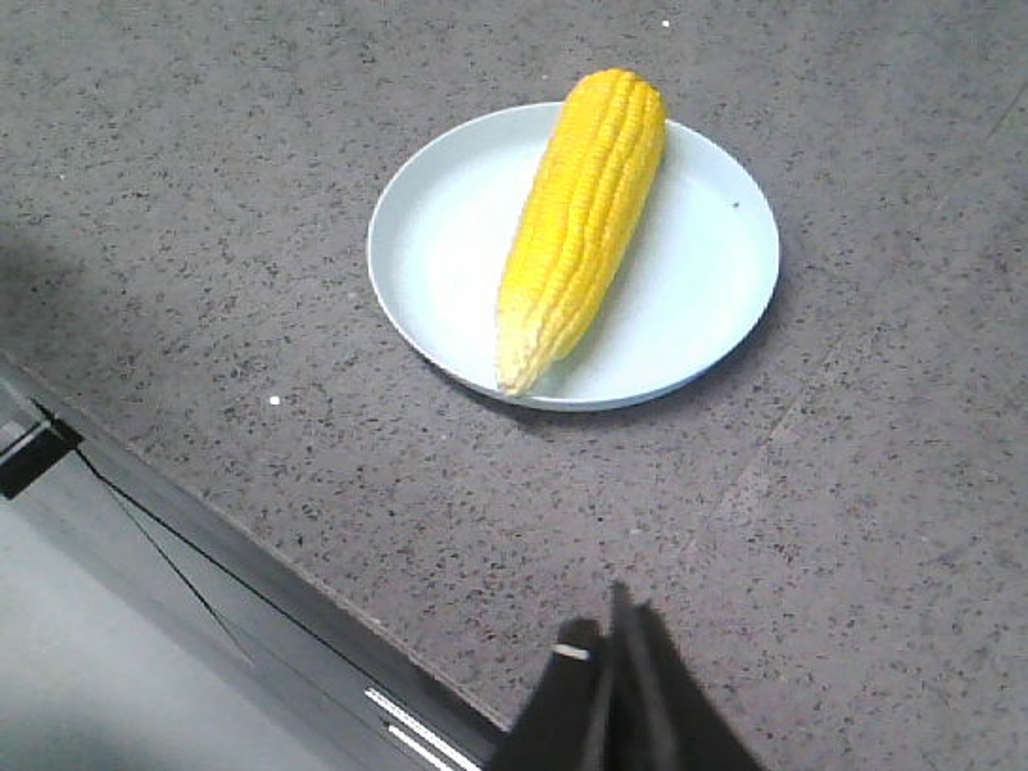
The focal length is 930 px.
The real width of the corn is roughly five centimetres.
